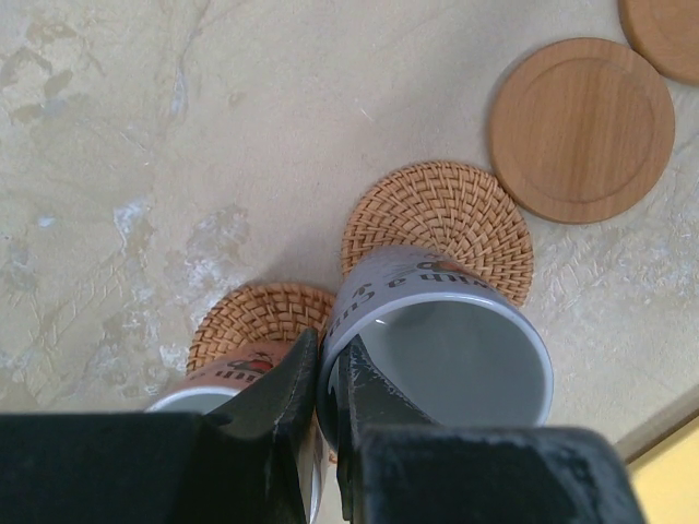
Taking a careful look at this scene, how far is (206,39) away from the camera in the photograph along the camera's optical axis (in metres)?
0.22

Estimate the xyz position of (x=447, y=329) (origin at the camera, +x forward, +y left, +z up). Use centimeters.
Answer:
(17.7, -3.8, -2.6)

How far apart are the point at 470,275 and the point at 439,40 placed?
13.9cm

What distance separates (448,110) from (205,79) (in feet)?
0.41

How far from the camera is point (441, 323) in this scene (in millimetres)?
181

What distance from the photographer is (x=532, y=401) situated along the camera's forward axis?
0.13 meters

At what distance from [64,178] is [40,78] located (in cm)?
5.3

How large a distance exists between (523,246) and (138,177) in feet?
0.67

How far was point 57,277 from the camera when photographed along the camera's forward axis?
0.766 ft

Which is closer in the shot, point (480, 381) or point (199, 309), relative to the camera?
point (480, 381)

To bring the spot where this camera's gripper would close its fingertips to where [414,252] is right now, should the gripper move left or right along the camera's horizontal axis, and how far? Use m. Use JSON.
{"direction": "right", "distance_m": 0.032}

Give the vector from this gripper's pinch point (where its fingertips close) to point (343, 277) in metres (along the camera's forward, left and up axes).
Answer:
(0.073, -0.002, 0.019)

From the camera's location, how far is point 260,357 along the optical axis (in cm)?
17.6

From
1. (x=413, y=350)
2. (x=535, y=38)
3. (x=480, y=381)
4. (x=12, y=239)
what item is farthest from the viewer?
(x=12, y=239)

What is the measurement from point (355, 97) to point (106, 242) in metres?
0.15

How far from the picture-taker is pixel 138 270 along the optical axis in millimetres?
231

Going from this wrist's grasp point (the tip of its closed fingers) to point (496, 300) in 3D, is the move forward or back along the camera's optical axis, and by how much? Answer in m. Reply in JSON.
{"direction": "back", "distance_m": 0.034}

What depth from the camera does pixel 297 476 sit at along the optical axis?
71 mm

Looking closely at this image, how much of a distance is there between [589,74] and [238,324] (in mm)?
217

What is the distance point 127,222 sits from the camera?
0.23 m

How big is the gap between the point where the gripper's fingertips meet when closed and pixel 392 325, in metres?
0.05

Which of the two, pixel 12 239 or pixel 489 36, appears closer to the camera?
pixel 489 36

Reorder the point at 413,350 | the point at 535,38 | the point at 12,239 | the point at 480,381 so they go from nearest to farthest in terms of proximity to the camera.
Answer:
the point at 480,381
the point at 413,350
the point at 535,38
the point at 12,239

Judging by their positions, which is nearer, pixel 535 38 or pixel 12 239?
pixel 535 38

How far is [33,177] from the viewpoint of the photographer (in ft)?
0.75

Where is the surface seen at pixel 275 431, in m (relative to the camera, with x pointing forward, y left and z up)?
(0.061, 0.011, -0.024)

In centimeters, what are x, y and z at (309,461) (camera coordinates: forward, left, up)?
(9.1, 1.0, -4.2)
